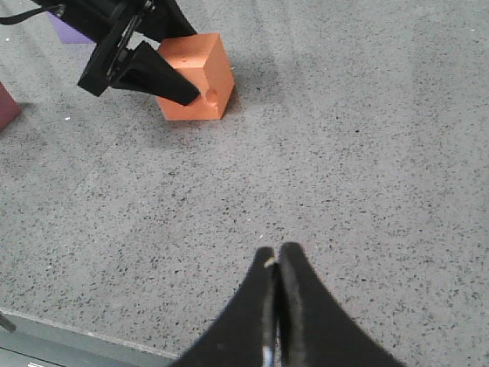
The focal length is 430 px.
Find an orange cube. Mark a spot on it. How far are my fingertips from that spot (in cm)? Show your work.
Where the fingertips would meet: pixel (287, 278), depth ≈ 11.7 cm
Orange cube: pixel (199, 69), depth ≈ 38.5 cm
Ahead = object depth - fingertip depth = 38.5 - 11.7 = 26.8 cm
Right of the fingertips ≈ -7.2 cm
Down from the fingertips ≈ -11.3 cm
Total distance = √(ahead² + right² + down²) = √(26.8² + (-7.2)² + (-11.3)²) = 30.0 cm
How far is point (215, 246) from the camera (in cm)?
31.9
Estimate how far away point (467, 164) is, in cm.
33.2
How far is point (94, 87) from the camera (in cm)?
35.1
